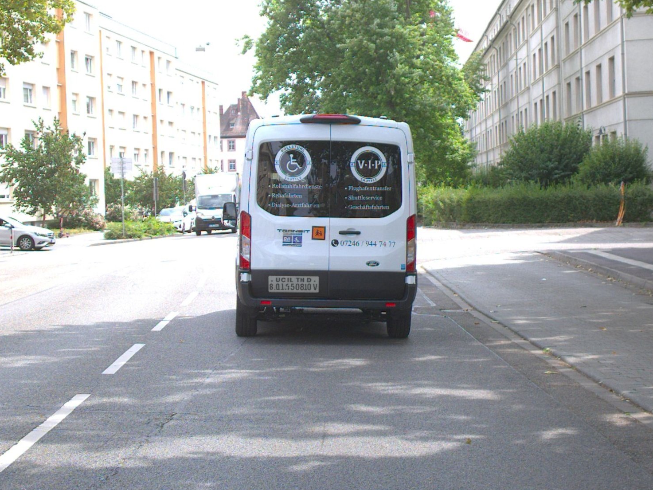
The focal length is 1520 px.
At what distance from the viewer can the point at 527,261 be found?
102ft

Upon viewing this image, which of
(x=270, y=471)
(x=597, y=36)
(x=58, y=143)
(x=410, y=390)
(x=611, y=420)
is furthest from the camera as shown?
(x=58, y=143)

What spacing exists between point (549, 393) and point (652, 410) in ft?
4.00

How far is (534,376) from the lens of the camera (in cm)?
1372

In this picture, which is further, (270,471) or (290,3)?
(290,3)

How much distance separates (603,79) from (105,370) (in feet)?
192

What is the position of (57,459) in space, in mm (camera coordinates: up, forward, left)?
(-1295, 9215, 1637)

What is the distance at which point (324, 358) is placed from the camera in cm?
1493

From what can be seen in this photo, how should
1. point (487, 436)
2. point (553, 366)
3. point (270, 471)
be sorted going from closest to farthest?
point (270, 471)
point (487, 436)
point (553, 366)

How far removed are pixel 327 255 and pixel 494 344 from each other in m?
2.14

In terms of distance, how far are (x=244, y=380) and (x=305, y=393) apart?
3.11ft

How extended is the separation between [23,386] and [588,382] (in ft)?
16.0

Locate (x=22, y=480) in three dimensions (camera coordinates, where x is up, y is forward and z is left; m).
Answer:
(-1.33, 8.60, 1.73)

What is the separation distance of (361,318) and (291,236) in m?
1.61

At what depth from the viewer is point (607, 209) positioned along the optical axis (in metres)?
51.0

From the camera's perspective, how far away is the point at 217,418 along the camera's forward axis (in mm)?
10927

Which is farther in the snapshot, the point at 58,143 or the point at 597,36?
the point at 58,143

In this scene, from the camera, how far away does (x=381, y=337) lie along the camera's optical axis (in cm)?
1722

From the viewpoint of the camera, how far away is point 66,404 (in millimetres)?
11674

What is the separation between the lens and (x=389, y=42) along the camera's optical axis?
71.9 meters

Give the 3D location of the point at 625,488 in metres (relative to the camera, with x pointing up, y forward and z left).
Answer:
(-1.34, 8.51, -1.67)

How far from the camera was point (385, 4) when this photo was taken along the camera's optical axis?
7172 centimetres
